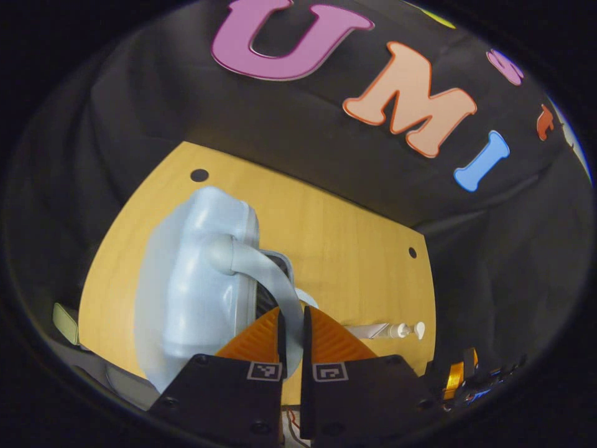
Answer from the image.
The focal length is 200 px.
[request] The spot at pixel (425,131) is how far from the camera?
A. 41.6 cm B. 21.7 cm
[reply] A
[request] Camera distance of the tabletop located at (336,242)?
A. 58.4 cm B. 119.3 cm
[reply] A
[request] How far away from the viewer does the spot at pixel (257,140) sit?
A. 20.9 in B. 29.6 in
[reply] A
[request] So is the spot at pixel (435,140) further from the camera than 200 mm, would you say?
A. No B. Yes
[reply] B
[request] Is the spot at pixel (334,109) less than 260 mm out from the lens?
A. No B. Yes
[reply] A
